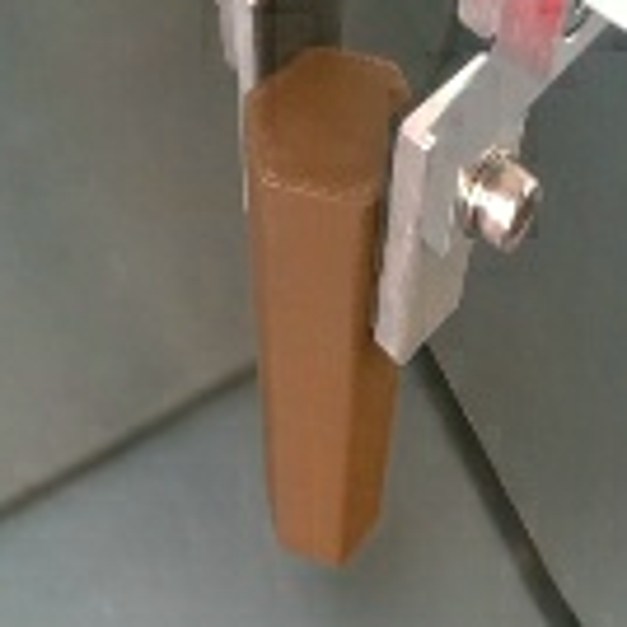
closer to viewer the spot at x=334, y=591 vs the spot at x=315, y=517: the spot at x=315, y=517
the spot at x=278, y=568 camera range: 0.264 m
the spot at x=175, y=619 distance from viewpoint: 0.255 m
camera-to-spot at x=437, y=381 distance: 0.300 m
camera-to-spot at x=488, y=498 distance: 0.277 m
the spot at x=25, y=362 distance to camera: 0.263 m
